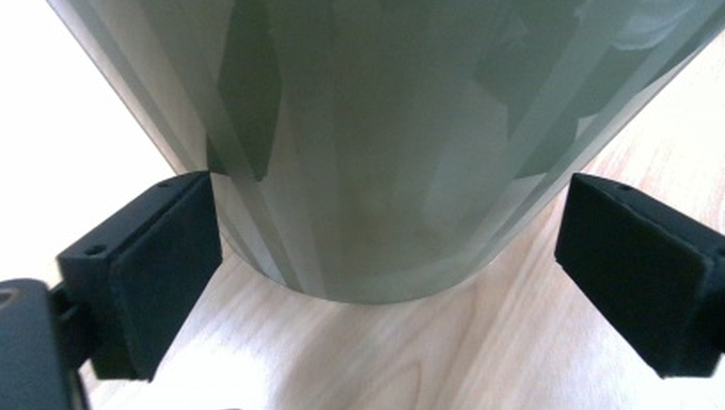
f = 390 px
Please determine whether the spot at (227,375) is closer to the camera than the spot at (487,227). No
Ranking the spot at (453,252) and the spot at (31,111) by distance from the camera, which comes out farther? The spot at (31,111)
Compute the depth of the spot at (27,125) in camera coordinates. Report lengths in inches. 8.0 inches
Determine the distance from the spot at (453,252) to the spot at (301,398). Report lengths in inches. 2.9 inches
